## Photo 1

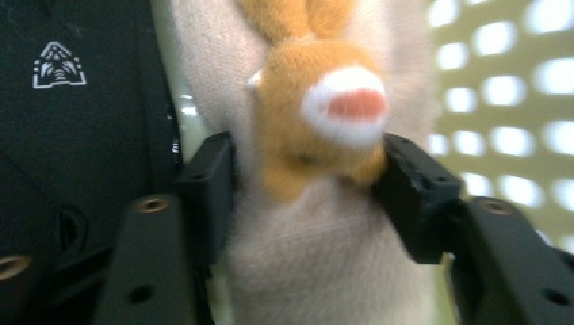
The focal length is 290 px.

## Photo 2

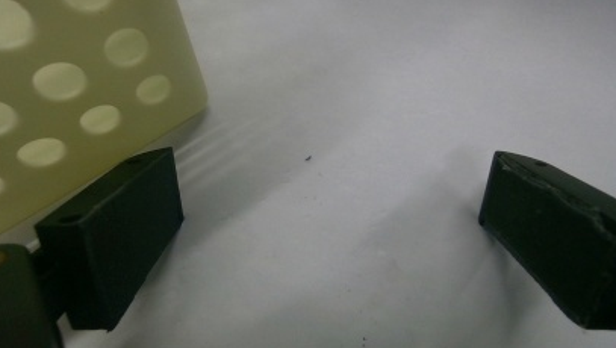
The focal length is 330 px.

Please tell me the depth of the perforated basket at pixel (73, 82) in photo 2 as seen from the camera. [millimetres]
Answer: ~71 mm
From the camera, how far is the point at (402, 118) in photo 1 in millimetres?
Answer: ~119 mm
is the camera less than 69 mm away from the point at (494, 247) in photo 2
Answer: No
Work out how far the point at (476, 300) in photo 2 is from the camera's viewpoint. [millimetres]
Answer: ~87 mm
